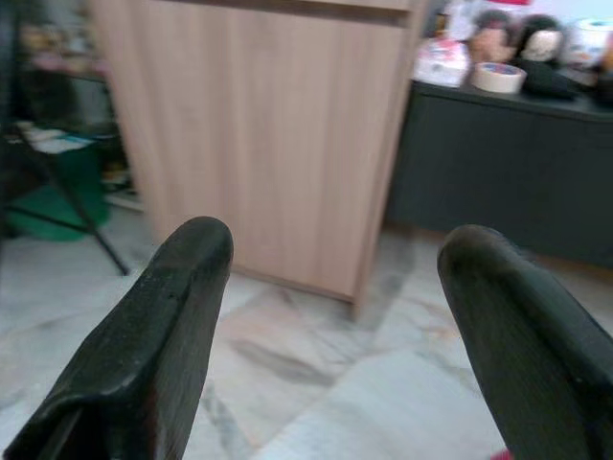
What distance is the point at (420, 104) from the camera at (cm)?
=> In this image, the depth of the point at (420, 104) is roughly 79.6 cm.
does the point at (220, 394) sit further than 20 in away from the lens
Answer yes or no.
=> yes
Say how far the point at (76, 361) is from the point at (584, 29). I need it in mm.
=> From the point at (76, 361) to the point at (584, 29) it is 1172 mm.
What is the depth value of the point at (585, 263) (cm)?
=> The distance from the camera to the point at (585, 263) is 90.2 cm.
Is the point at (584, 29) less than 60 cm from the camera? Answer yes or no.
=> no
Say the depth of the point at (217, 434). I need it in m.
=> From the lens, the point at (217, 434) is about 0.768 m away.
